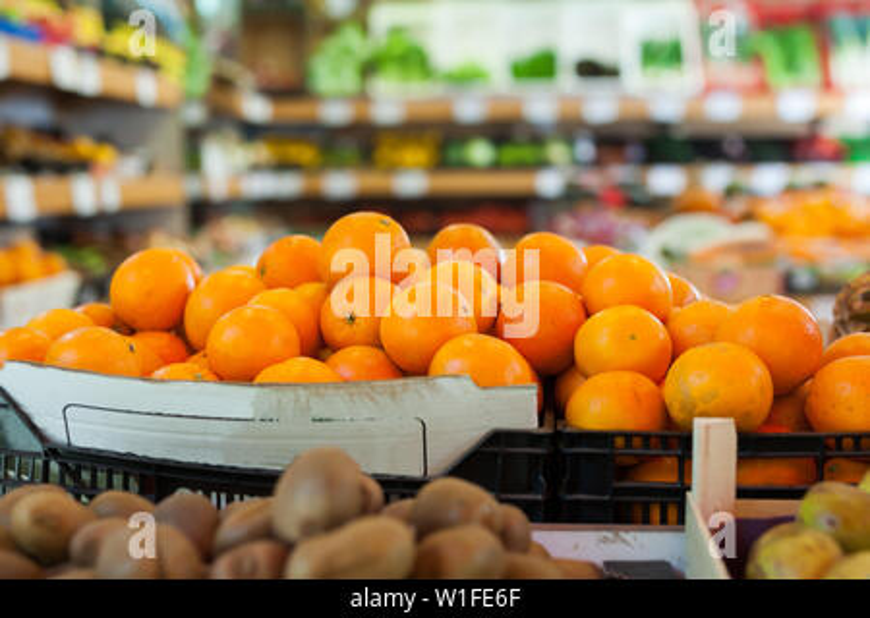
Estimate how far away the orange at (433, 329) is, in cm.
113.1
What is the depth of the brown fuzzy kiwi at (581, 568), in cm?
79.2
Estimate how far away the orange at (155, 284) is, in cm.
132.6
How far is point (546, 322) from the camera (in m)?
1.187
